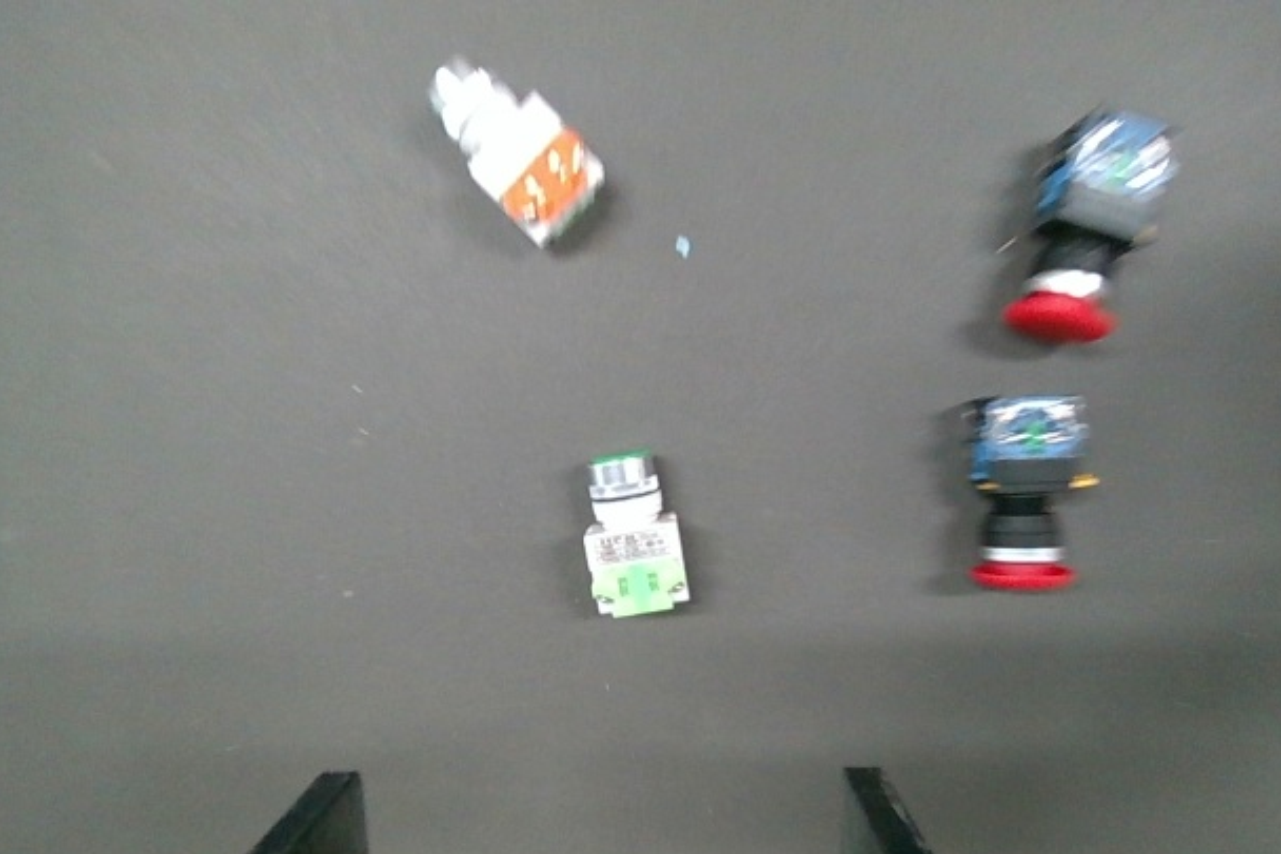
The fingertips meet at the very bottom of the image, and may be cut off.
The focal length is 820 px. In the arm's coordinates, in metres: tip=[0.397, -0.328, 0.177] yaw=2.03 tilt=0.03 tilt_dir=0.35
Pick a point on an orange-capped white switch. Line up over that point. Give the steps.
Orange-capped white switch: pixel (531, 163)
Where the gripper would land: (635, 610)
Offset right in the picture ≈ -0.033 m
Offset up in the picture ≈ 0.173 m
Picture right, in the arm's axes = (cos(yaw), sin(yaw)) = (cos(2.03), sin(2.03)) = (-0.443, 0.896)
Picture up, in the arm's axes = (-sin(yaw), cos(yaw)) = (-0.896, -0.443)
Move = offset right × picture right + offset up × picture up = -0.033 × (-0.443, 0.896) + 0.173 × (-0.896, -0.443) = (-0.140, -0.106) m
Goal = tip + move = (0.397, -0.328) + (-0.140, -0.106) = (0.257, -0.434) m
Distance to move = √((-0.140)² + (-0.106)²) = 0.176 m
Lined up to begin with (within 0.02 m)? 0.176 ≥ 0.02, so no
